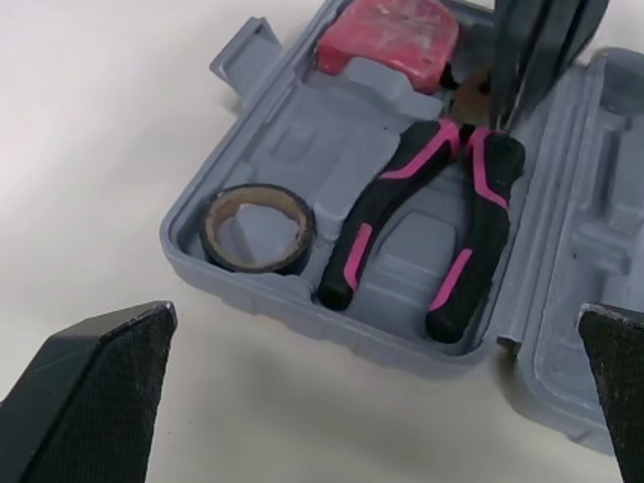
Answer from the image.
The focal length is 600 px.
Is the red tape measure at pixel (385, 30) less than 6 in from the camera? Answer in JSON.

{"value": false}

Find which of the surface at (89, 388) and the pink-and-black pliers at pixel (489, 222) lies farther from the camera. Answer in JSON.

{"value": "pink-and-black pliers at pixel (489, 222)"}

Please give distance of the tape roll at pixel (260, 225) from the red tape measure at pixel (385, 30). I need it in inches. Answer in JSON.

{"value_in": 5.0}

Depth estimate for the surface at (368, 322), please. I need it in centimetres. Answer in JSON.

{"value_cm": 20.4}

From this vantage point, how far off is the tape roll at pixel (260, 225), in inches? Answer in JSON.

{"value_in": 8.8}

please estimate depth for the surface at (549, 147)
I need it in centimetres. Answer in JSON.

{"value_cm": 25.1}

